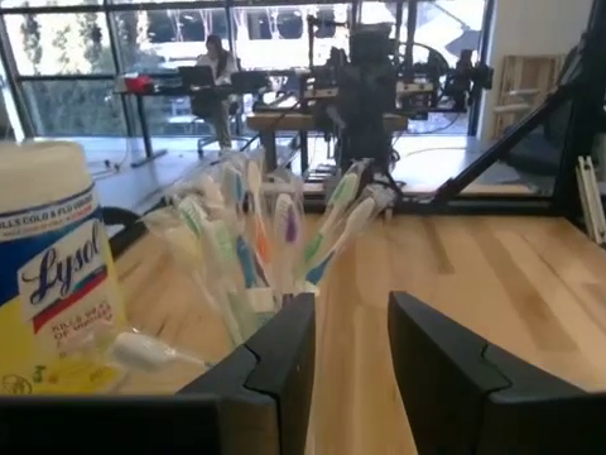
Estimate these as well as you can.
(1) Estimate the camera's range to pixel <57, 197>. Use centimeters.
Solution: 29.5 centimeters
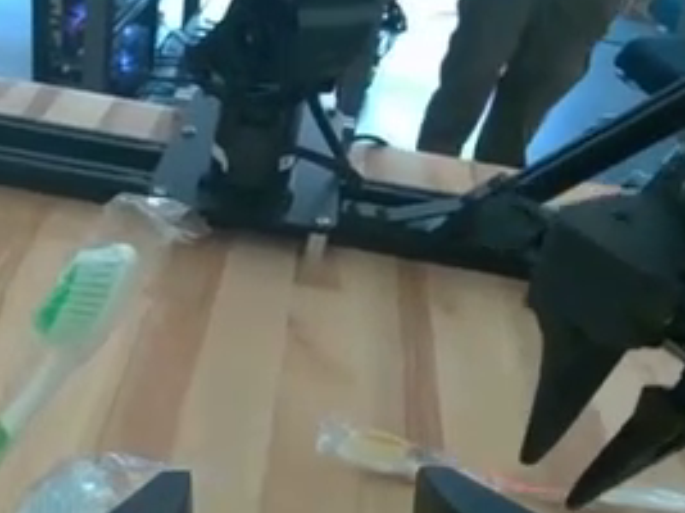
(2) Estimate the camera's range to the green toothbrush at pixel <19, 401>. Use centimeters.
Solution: 21.4 centimeters
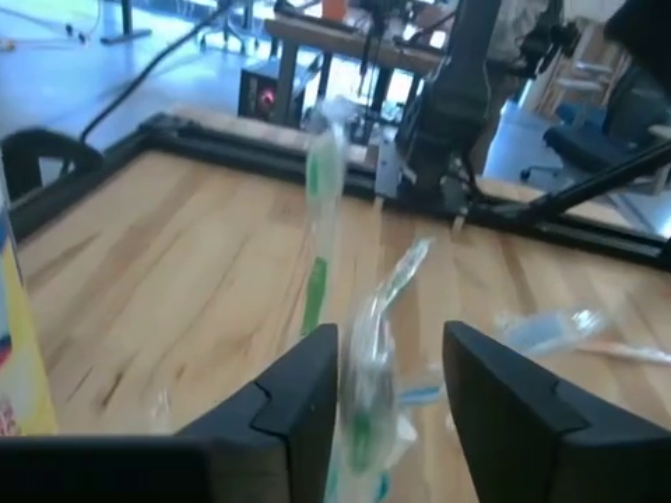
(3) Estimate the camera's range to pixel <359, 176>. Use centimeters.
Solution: 61.6 centimeters
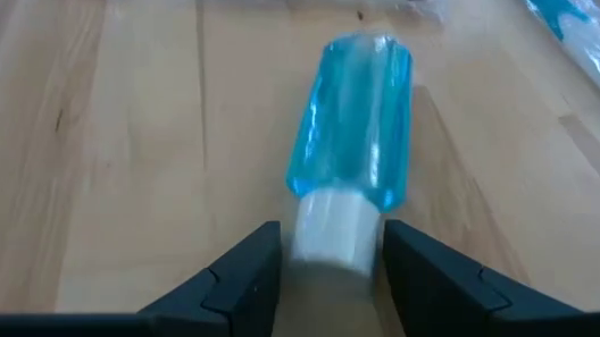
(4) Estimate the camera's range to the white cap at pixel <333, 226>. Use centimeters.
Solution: 9.1 centimeters
